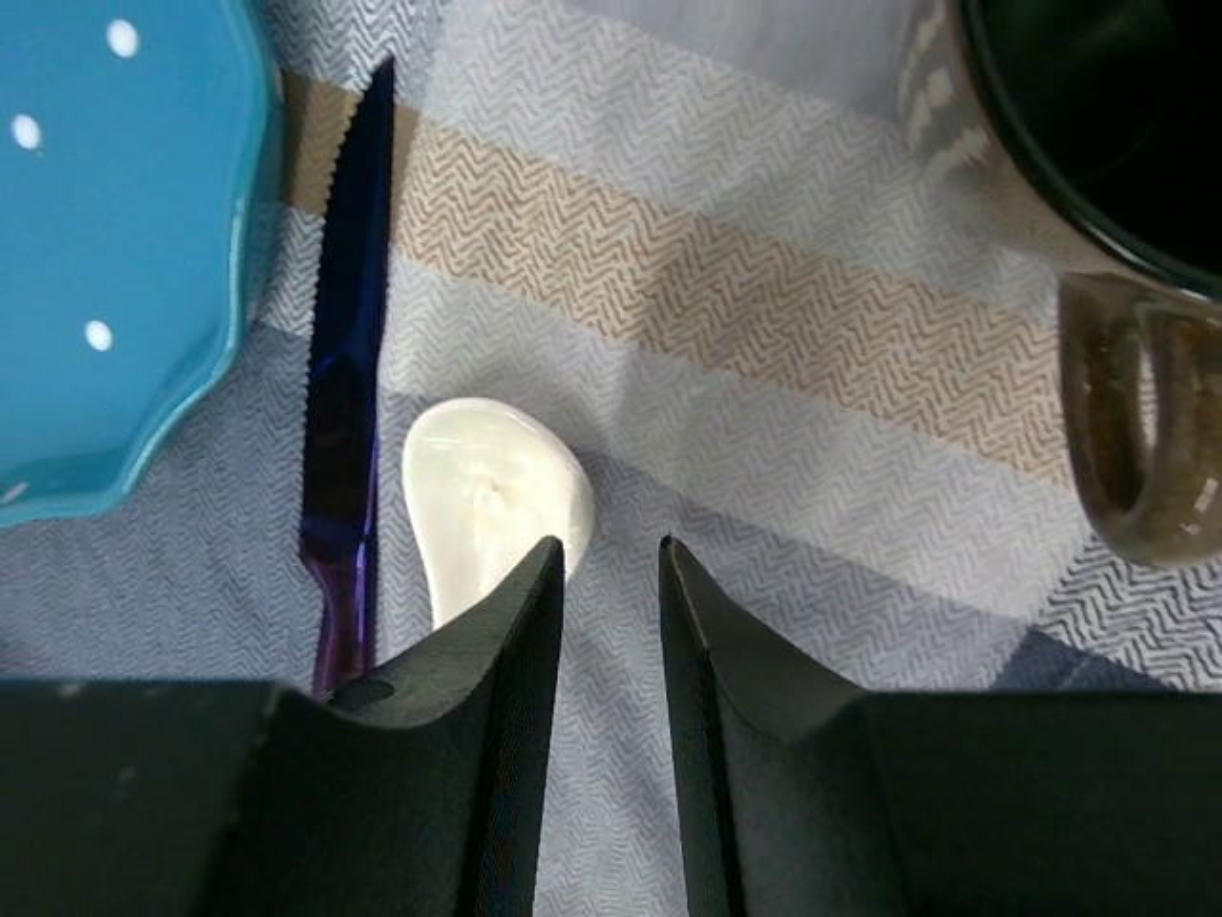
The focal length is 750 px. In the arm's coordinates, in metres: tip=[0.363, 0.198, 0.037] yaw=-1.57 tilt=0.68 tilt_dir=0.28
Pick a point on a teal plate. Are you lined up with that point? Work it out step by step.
Teal plate: pixel (142, 115)
Where the gripper would land if it went straight down: (627, 526)
Gap right in the picture ≈ -0.105 m
Gap up in the picture ≈ 0.087 m
Picture right, in the arm's axes = (cos(yaw), sin(yaw)) = (cos(-1.57), sin(-1.57)) = (0.001, -1.000)
Picture up, in the arm's axes = (-sin(yaw), cos(yaw)) = (1.000, 0.001)
Move = gap right · picture right + gap up · picture up = -0.105 · (0.001, -1.000) + 0.087 · (1.000, 0.001) = (0.087, 0.105) m
Target = tip + move = (0.363, 0.198) + (0.087, 0.105) = (0.450, 0.303) m
Distance to move = √(0.087² + 0.105²) = 0.136 m
Lined up (within 0.02 m)? 0.136 ≥ 0.02, so no
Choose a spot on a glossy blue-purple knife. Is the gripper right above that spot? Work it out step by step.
Glossy blue-purple knife: pixel (350, 304)
Where the gripper would land if it went straight down: (627, 526)
Gap right in the picture ≈ -0.065 m
Gap up in the picture ≈ 0.047 m
Picture right, in the arm's axes = (cos(yaw), sin(yaw)) = (cos(-1.57), sin(-1.57)) = (0.001, -1.000)
Picture up, in the arm's axes = (-sin(yaw), cos(yaw)) = (1.000, 0.001)
Move = gap right · picture right + gap up · picture up = -0.065 · (0.001, -1.000) + 0.047 · (1.000, 0.001) = (0.047, 0.065) m
Target = tip + move = (0.363, 0.198) + (0.047, 0.065) = (0.410, 0.263) m
Distance to move = √(0.047² + 0.065²) = 0.080 m
Lined up (within 0.02 m)? 0.080 ≥ 0.02, so no
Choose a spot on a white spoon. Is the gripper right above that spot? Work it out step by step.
White spoon: pixel (493, 486)
Where the gripper would land if it went straight down: (627, 526)
Gap right in the picture ≈ -0.029 m
Gap up in the picture ≈ 0.008 m
Picture right, in the arm's axes = (cos(yaw), sin(yaw)) = (cos(-1.57), sin(-1.57)) = (0.001, -1.000)
Picture up, in the arm's axes = (-sin(yaw), cos(yaw)) = (1.000, 0.001)
Move = gap right · picture right + gap up · picture up = -0.029 · (0.001, -1.000) + 0.008 · (1.000, 0.001) = (0.008, 0.029) m
Target = tip + move = (0.363, 0.198) + (0.008, 0.029) = (0.371, 0.227) m
Distance to move = √(0.008² + 0.029²) = 0.030 m
Lined up (within 0.02 m)? 0.030 ≥ 0.02, so no
